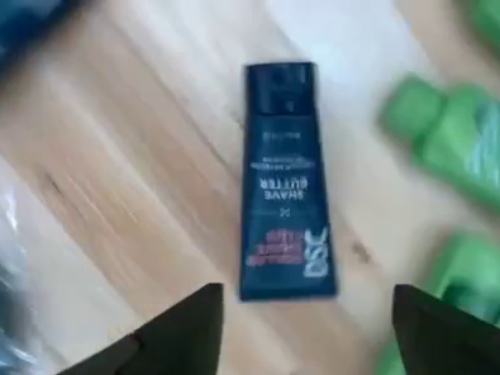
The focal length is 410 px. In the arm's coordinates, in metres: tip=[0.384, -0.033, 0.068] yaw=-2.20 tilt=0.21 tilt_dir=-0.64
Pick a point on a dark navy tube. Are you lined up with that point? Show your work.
Dark navy tube: at (289, 184)
Spot straight below the gripper: (296, 252)
Offset right in the image ~ -0.003 m
Offset up in the image ~ 0.028 m
Image right, in the arm's axes = (cos(yaw), sin(yaw)) = (cos(-2.20), sin(-2.20)) = (-0.589, -0.808)
Image up, in the arm's axes = (-sin(yaw), cos(yaw)) = (0.808, -0.589)
Move = offset right * image right + offset up * image up = -0.003 * (-0.589, -0.808) + 0.028 * (0.808, -0.589) = (0.024, -0.014) m
Target = tip + move = (0.384, -0.033) + (0.024, -0.014) = (0.408, -0.047) m
Distance to move = sqrt(0.024**2 + (-0.014)**2) = 0.028 m
Lined up (within 0.02 m)? 0.028 >= 0.02, so no
